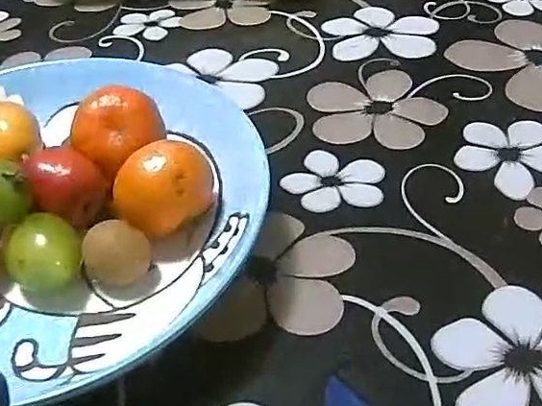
Q1. Which is shorter in length in real life, the orange at (163, 185) or the brown fruit at (115, 254)?
A1. The brown fruit.

Q2. what move in the camera's directions, left/right, up/down and forward/back, gets the orange at (163, 185) to where the brown fruit at (115, 254) is?
A2. Left 0.018 m, down 0.026 m, back 0.007 m.

